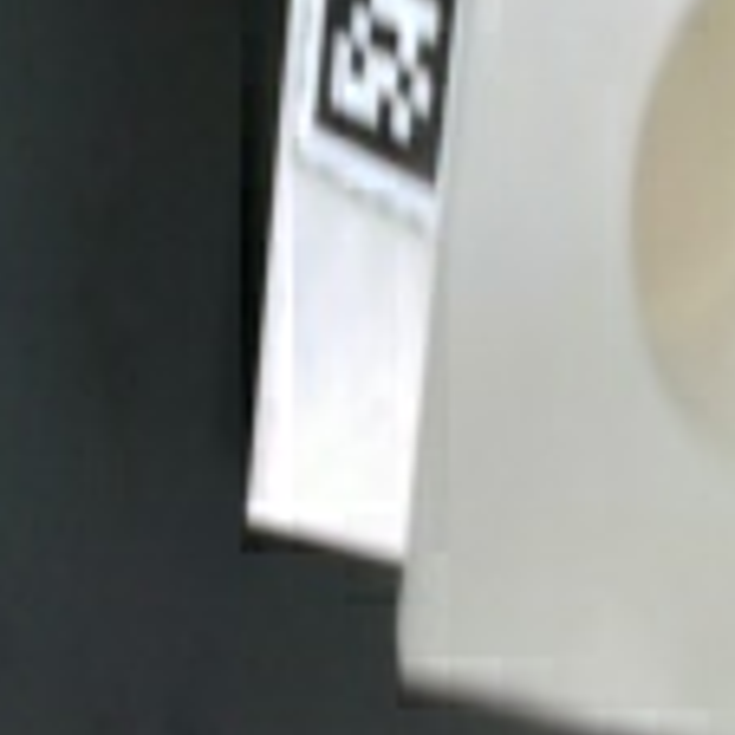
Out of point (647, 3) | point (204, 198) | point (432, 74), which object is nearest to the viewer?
point (647, 3)

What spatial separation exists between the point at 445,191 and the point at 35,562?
90 millimetres

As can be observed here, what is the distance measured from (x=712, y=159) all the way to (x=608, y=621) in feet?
0.126

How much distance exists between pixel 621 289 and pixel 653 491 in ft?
0.036

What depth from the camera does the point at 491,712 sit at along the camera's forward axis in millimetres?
163

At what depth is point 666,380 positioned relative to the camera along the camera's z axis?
0.093 meters

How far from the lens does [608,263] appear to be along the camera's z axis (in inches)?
3.54

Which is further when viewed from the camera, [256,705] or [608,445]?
[256,705]

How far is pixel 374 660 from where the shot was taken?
16.1 cm

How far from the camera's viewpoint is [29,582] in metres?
0.156

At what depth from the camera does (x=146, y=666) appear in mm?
159

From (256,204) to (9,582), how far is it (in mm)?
49

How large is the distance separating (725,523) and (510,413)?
0.020 metres

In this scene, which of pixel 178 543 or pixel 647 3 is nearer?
pixel 647 3

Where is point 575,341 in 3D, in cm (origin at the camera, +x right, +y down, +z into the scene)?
(1.8, -0.1, 9.1)

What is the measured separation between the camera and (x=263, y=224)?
0.150 metres

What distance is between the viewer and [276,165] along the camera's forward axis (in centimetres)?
14.9

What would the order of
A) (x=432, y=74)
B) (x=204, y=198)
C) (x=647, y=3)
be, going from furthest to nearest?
(x=204, y=198) → (x=432, y=74) → (x=647, y=3)

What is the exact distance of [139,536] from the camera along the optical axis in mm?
156

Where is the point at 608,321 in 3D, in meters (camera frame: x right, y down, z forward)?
(0.021, -0.002, 0.090)

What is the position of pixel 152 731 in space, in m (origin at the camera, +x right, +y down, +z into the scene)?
(-0.033, 0.032, 0.160)

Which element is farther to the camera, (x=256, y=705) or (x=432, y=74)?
(x=256, y=705)
